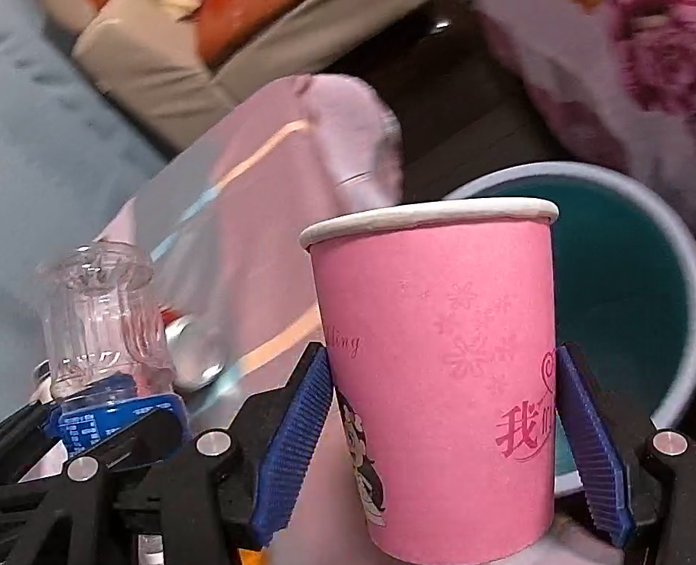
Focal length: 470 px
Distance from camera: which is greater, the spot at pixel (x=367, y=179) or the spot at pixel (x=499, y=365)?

the spot at pixel (x=367, y=179)

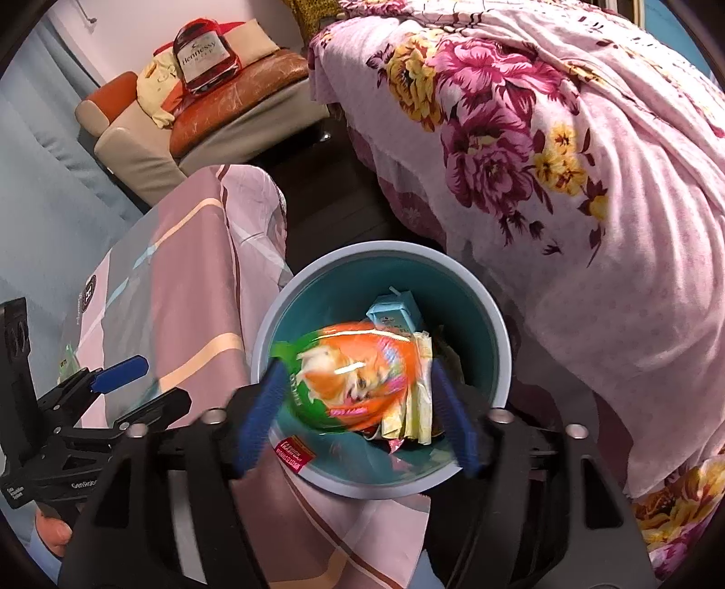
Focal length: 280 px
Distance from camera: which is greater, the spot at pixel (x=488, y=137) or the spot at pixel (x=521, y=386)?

the spot at pixel (x=521, y=386)

